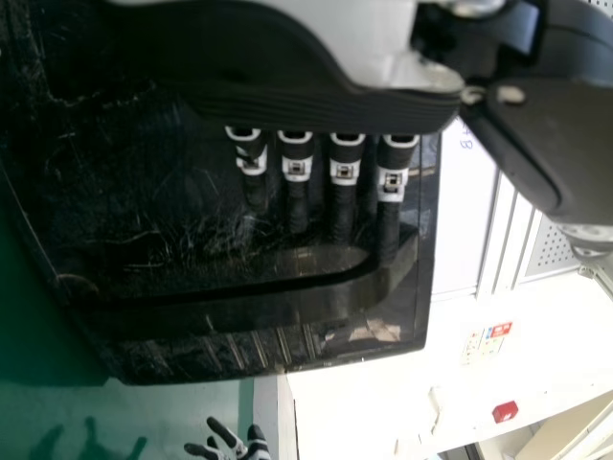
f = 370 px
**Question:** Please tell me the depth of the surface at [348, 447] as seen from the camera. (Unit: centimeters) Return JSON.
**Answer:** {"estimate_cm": 116.5}

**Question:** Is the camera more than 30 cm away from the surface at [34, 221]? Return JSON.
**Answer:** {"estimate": false}

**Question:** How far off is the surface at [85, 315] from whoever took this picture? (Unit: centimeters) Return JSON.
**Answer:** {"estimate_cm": 21.0}

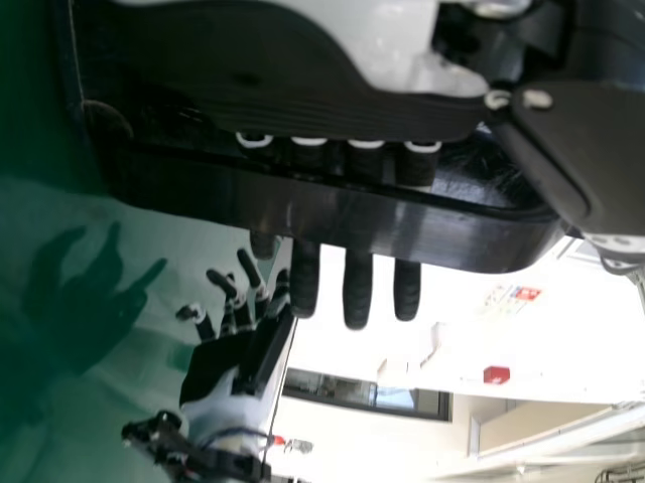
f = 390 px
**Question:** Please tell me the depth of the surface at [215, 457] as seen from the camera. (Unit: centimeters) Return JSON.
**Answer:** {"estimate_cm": 19.5}

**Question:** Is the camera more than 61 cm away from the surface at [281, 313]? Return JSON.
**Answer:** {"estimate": false}

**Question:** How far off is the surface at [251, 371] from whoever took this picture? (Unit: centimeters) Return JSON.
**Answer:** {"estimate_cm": 26.9}

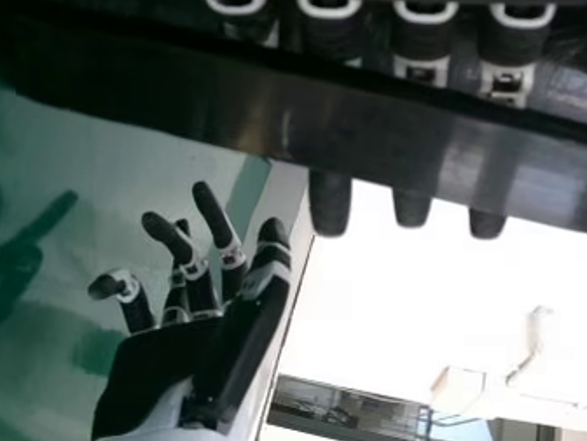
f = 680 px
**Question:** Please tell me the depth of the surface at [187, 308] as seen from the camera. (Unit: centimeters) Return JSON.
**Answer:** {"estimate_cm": 36.2}

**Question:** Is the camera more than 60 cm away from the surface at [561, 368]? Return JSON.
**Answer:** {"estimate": true}

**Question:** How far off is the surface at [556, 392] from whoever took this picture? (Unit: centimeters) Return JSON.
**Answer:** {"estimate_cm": 124.4}

